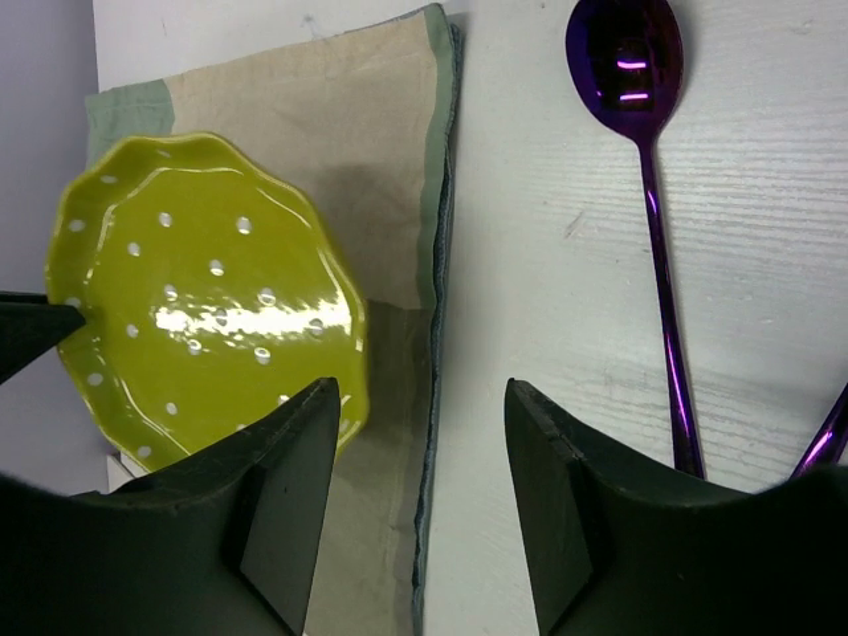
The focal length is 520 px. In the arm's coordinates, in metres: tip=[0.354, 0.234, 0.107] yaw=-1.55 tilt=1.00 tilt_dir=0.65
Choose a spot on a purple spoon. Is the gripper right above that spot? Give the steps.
Purple spoon: pixel (623, 43)
Spot straight below the gripper: (583, 344)
Error right in the image ≈ 0.023 m
Error up in the image ≈ 0.111 m
Image right, in the arm's axes = (cos(yaw), sin(yaw)) = (cos(-1.55), sin(-1.55)) = (0.021, -1.000)
Image up, in the arm's axes = (-sin(yaw), cos(yaw)) = (1.000, 0.021)
Move = error right × image right + error up × image up = 0.023 × (0.021, -1.000) + 0.111 × (1.000, 0.021) = (0.111, -0.021) m
New position = tip + move = (0.354, 0.234) + (0.111, -0.021) = (0.465, 0.213) m
Length of the move = √(0.111² + (-0.021)²) = 0.113 m
Lined up (within 0.02 m)? 0.113 ≥ 0.02, so no
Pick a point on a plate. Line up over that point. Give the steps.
Plate: pixel (202, 270)
Spot straight below the gripper: (583, 344)
Error right in the image ≈ -0.157 m
Error up in the image ≈ 0.033 m
Image right, in the arm's axes = (cos(yaw), sin(yaw)) = (cos(-1.55), sin(-1.55)) = (0.021, -1.000)
Image up, in the arm's axes = (-sin(yaw), cos(yaw)) = (1.000, 0.021)
Move = error right × image right + error up × image up = -0.157 × (0.021, -1.000) + 0.033 × (1.000, 0.021) = (0.030, 0.158) m
New position = tip + move = (0.354, 0.234) + (0.030, 0.158) = (0.384, 0.392) m
Length of the move = √(0.030² + 0.158²) = 0.161 m
Lined up before the move (within 0.02 m)? 0.161 ≥ 0.02, so no
